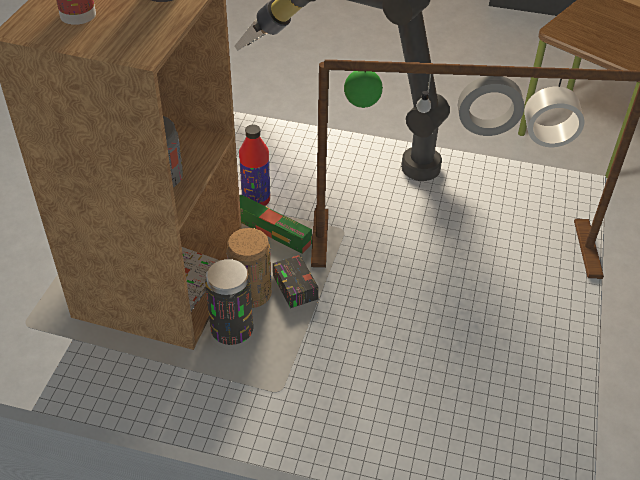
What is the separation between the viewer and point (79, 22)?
1187 millimetres

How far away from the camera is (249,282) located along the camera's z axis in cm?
147.6

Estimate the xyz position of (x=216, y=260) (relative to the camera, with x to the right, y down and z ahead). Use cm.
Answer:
(-20.1, 4.0, 166.2)

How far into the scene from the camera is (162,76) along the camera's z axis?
1.440m

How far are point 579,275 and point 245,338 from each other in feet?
2.195

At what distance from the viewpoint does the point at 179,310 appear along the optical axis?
57.79 inches

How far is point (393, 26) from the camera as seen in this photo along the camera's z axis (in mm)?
3915

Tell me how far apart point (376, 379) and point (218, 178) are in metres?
0.463

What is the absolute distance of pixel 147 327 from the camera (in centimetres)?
153.4

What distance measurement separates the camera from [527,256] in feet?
5.637

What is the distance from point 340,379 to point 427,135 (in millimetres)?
570

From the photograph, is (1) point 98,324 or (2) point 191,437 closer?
(2) point 191,437

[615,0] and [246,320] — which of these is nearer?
[246,320]

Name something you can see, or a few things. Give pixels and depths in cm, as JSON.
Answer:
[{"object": "bottle", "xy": [254, 166], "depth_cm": 172.0}]

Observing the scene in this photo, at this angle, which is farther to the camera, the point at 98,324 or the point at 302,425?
the point at 98,324

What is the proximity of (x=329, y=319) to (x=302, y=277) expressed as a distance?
0.312ft

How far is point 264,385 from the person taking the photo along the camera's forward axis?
148.9 cm

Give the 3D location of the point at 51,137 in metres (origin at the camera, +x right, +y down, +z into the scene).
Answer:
(-0.395, -0.151, 1.259)
